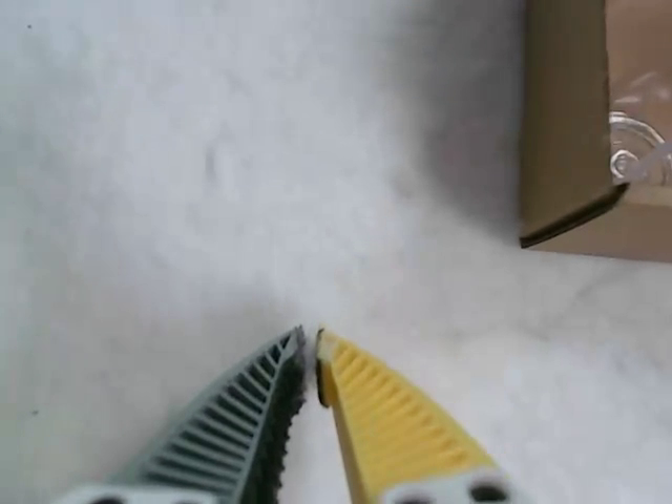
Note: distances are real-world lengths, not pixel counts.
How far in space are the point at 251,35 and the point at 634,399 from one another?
0.17 meters

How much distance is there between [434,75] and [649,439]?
13.5cm

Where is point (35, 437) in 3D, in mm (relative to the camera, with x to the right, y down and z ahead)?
(-90, 59, 148)

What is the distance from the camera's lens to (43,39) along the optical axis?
0.530 ft

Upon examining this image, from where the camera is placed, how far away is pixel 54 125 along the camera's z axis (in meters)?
0.16

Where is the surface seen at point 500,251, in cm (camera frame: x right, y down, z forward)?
(5.6, 0.1, 15.4)

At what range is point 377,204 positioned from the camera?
15.5cm

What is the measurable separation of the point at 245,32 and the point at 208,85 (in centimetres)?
2.2

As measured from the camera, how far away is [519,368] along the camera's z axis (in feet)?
0.49

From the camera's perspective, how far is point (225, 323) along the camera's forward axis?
0.15m

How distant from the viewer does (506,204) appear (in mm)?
156

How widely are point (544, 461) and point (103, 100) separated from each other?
0.596 ft

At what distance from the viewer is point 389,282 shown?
15.3 centimetres

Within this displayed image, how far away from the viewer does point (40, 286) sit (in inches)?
5.98

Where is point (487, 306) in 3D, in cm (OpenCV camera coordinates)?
(5.1, 1.9, 15.2)

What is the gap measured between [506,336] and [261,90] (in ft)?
0.37

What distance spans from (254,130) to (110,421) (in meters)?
0.10

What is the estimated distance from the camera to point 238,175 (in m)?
0.16
